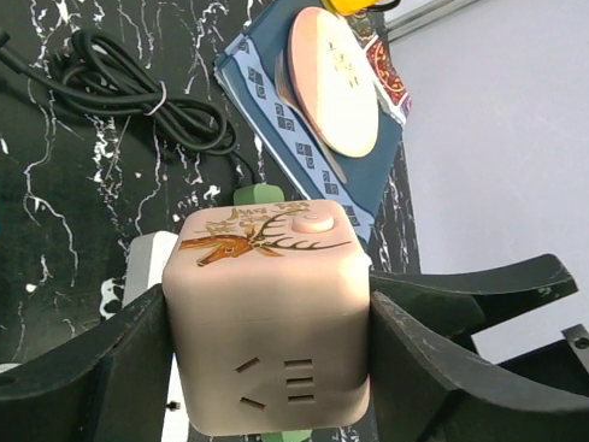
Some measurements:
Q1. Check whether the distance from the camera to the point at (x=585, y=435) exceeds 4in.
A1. No

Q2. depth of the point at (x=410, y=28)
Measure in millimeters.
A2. Approx. 896mm

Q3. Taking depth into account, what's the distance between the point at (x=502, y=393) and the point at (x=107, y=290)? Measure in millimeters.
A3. Approx. 319mm

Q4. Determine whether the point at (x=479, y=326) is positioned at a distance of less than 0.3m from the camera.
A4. Yes

